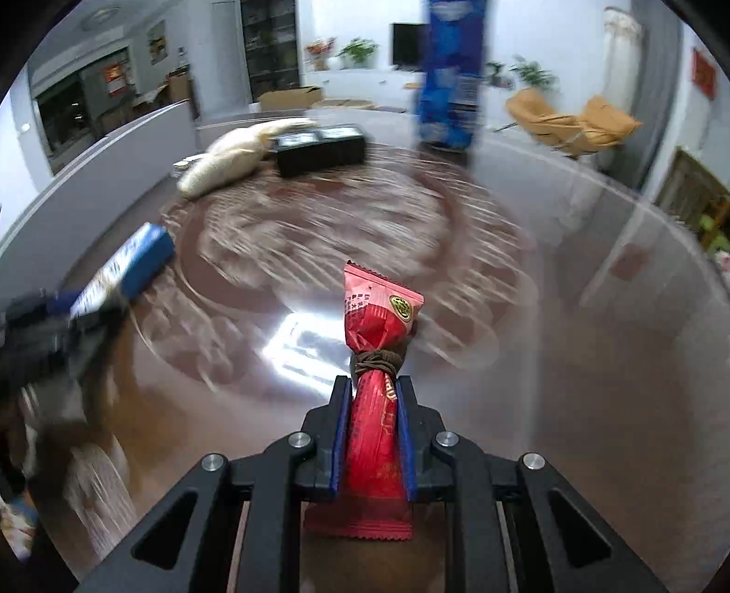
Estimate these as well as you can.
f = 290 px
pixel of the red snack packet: (377, 347)
